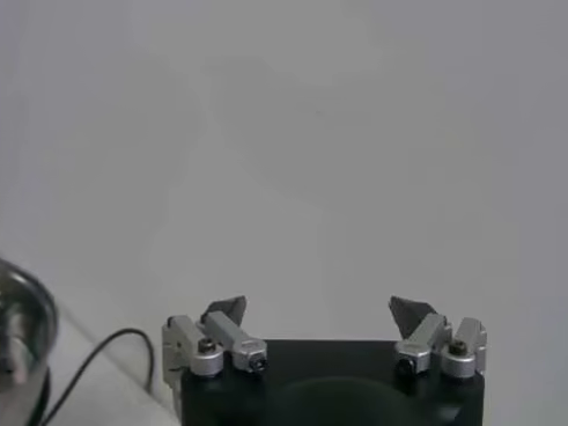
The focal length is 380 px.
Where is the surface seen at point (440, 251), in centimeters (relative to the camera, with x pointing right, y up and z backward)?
(14.0, -3.5, -33.1)

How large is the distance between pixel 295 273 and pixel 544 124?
267 mm

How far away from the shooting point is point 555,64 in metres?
0.280

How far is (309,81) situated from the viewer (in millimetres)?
396

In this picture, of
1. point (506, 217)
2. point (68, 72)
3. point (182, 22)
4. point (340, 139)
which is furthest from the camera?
point (68, 72)

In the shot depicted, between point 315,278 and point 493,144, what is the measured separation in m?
0.212

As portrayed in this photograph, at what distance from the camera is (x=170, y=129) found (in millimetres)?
518

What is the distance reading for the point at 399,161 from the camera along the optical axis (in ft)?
1.141

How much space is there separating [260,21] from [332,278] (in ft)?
0.966

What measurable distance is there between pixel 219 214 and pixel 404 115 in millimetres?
250

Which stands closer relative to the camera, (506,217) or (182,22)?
(506,217)

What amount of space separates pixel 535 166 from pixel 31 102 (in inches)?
31.43

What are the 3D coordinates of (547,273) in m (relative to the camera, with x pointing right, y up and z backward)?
(0.210, -0.048, -0.289)

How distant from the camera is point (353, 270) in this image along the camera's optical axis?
1.238 feet

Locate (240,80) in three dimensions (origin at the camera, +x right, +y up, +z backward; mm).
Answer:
(-51, 155, -447)

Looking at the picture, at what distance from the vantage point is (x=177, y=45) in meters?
0.503

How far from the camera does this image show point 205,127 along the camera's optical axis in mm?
481

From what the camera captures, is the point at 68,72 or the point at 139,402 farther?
the point at 68,72

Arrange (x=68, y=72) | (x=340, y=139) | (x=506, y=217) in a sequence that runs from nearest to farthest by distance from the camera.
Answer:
(x=506, y=217), (x=340, y=139), (x=68, y=72)

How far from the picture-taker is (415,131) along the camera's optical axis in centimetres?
33.8

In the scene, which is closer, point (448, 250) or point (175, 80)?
point (448, 250)

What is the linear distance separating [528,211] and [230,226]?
31.2cm

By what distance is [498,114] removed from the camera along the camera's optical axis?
0.989 feet
